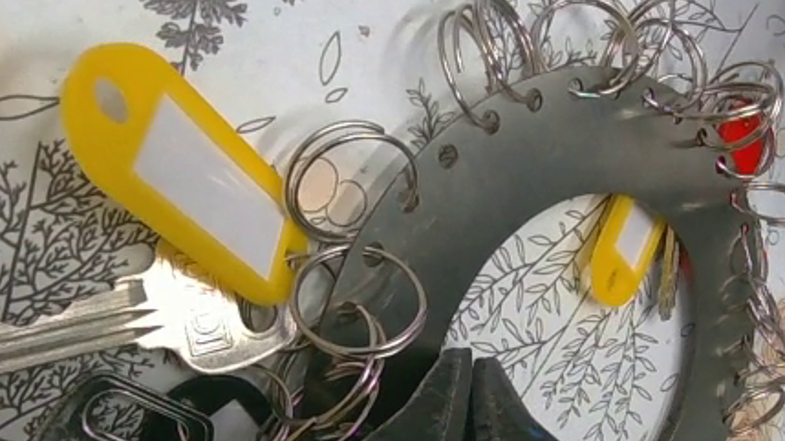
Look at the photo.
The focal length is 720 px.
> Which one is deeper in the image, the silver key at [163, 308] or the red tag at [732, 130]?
The red tag
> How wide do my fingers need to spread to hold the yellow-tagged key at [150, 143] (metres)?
~0.02 metres
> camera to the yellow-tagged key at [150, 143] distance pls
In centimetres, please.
~10 centimetres
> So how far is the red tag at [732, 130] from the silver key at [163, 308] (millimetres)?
~141 millimetres
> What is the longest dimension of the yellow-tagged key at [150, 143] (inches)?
~2 inches
